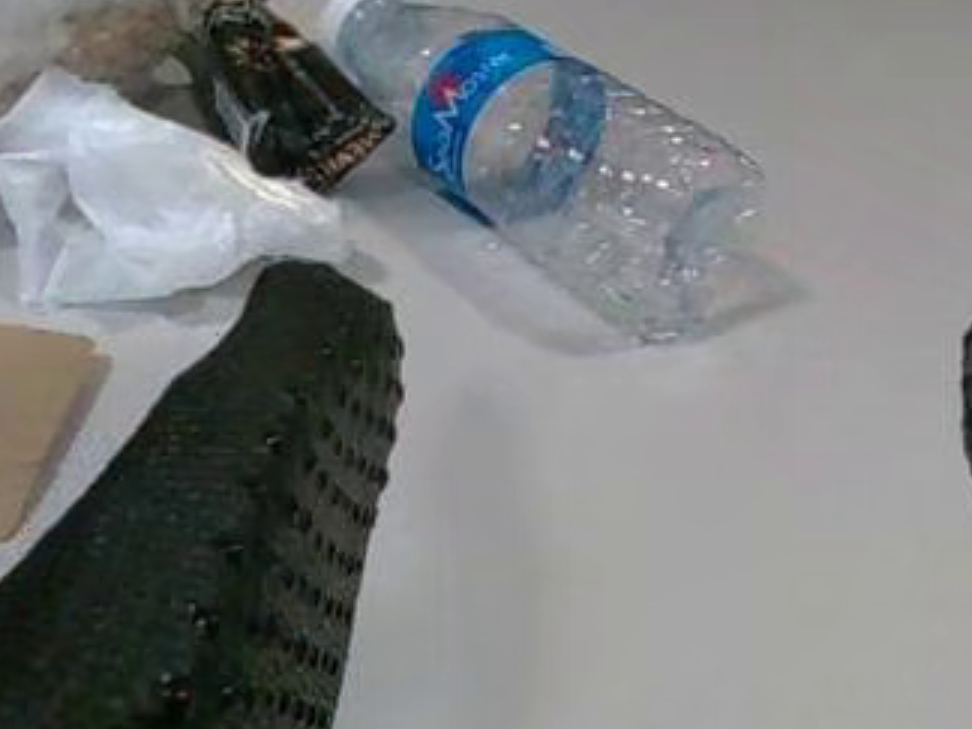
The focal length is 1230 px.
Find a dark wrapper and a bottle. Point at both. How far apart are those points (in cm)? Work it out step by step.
Dark wrapper: pixel (280, 85), depth ≈ 33.2 cm
Bottle: pixel (547, 148), depth ≈ 31.1 cm
Difference across the image ≈ 7.5 cm
Depth difference = 33.2 − 31.1 = 2.1 cm
Total distance = √(difference across the image² + depth difference²) = √(7.5² + 2.1²) = 7.8 cm
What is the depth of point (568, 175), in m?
0.308
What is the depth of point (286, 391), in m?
0.078
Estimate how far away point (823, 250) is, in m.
0.363
